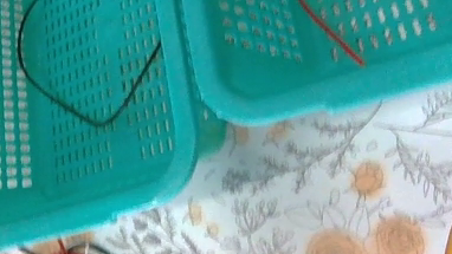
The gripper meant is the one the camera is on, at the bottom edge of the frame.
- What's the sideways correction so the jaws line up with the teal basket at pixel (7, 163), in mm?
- 180 mm to the left
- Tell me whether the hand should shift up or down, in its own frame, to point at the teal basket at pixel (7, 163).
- down
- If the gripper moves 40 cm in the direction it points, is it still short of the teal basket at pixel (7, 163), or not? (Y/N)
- N
